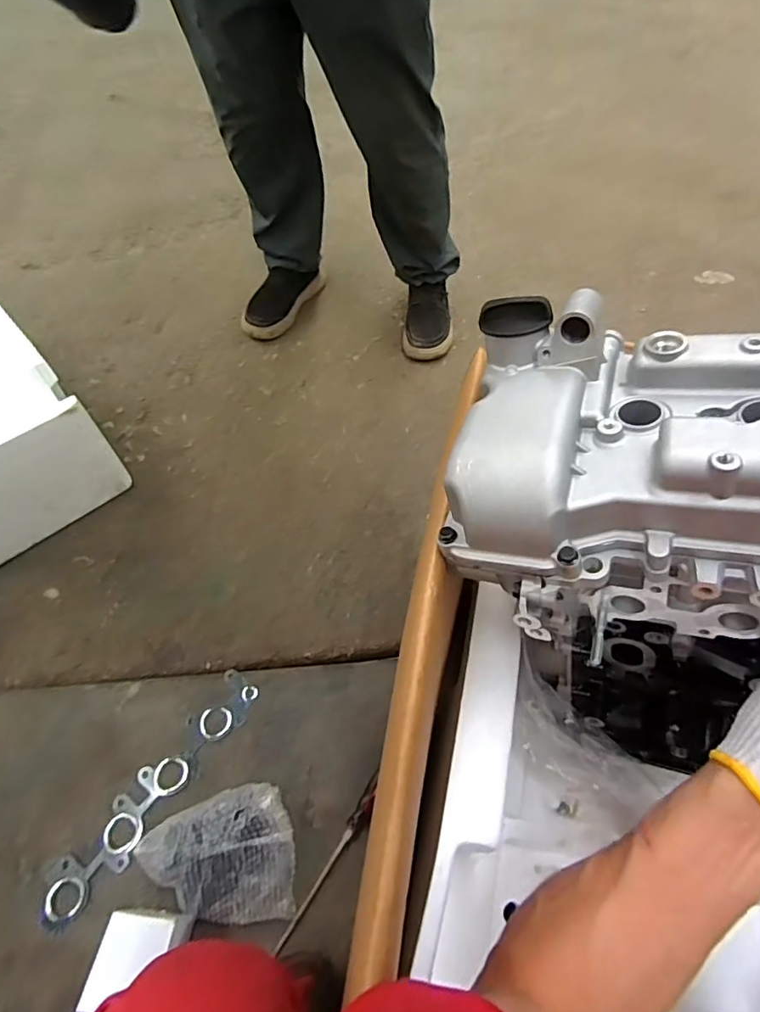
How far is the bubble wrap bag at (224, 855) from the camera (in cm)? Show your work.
Edges: (135, 854), (296, 855)
True span: about 18.6 cm
Apparent span = sqrt((296 - 135)^2 + (855 - 854)^2) = 161 px
Focal length: about 530 px
Depth = focal length * true span / apparent span = 530 * 18.6 / 161 = 61.2 cm
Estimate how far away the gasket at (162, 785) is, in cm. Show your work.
Edges: (251, 682), (44, 925)
True span: about 41.0 cm
Apparent span = sqrt((251 - 44)^2 + (925 - 682)^2) = 319 px
Depth = focal length * true span / apparent span = 530 * 41.0 / 319 = 68.1 cm
